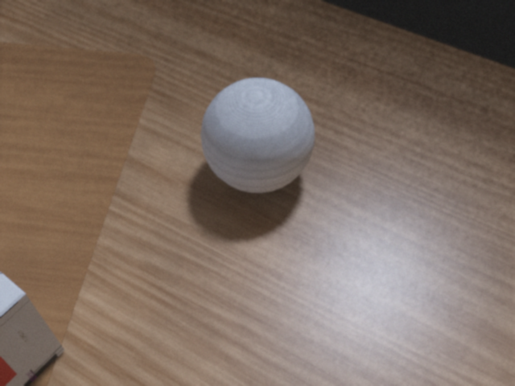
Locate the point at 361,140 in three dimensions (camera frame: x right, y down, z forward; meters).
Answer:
(0.058, -0.029, 0.352)

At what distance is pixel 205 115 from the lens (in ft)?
1.016

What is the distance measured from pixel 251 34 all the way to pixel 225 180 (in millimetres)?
134

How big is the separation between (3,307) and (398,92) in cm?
24.5

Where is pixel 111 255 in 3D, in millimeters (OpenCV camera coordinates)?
(-72, 31, 313)

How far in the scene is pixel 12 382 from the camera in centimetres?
26.2

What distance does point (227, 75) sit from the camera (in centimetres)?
38.4

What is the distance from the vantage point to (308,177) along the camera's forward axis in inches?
13.30

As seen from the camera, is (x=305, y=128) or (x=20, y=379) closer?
(x=20, y=379)

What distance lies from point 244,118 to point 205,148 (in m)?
0.028

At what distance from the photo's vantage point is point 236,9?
420 mm

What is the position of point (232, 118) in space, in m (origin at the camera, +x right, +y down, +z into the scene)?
(-0.011, -0.034, 0.293)

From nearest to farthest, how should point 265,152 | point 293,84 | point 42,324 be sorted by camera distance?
point 42,324
point 265,152
point 293,84

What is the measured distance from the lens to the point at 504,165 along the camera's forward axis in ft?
1.114

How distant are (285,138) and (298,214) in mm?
48

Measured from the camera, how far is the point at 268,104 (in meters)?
0.293

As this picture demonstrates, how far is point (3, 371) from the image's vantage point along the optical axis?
253mm

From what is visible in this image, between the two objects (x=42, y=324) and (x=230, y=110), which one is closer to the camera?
(x=42, y=324)

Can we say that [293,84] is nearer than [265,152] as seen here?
No

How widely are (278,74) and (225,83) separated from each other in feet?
0.107

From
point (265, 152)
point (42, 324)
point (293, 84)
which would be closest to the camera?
point (42, 324)

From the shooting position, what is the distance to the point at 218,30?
0.409m

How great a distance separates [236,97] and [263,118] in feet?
0.057
